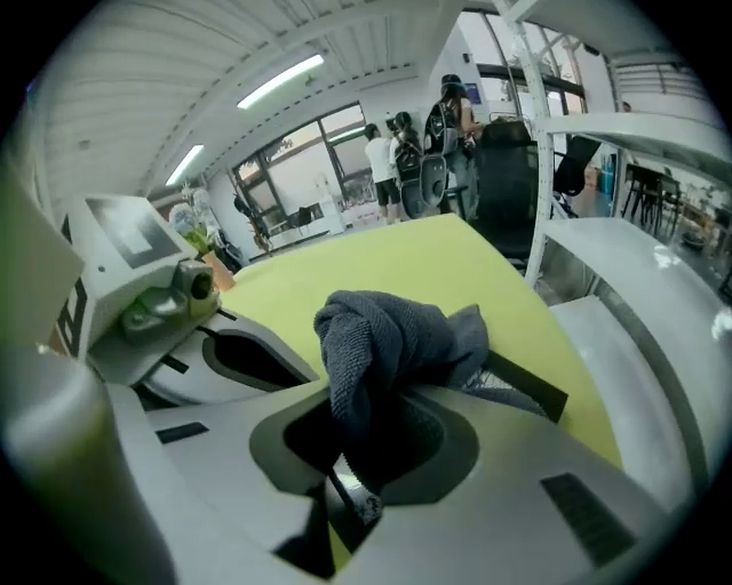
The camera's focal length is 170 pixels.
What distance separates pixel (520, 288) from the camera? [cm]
16.6
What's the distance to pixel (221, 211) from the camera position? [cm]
344.0
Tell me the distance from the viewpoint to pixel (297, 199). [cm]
368.9
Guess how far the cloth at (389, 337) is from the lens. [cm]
7.8
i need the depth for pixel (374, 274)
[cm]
29.5
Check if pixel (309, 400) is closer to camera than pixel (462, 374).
Yes
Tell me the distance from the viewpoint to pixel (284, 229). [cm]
393.4
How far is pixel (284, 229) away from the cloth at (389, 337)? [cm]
466.2
